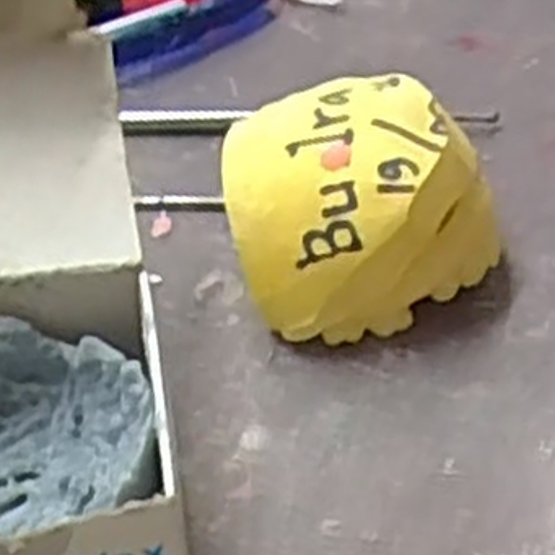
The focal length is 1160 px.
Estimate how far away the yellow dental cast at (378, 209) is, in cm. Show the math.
Opposite edges: (316, 84), (399, 332)
Physical span ≈ 5.5 cm
Apparent span = √((399 - 316)² + (332 - 84)²) = 262 px
Depth = focal length × physical span / apparent span = 1160 × 5.5 / 262 = 24.4 cm
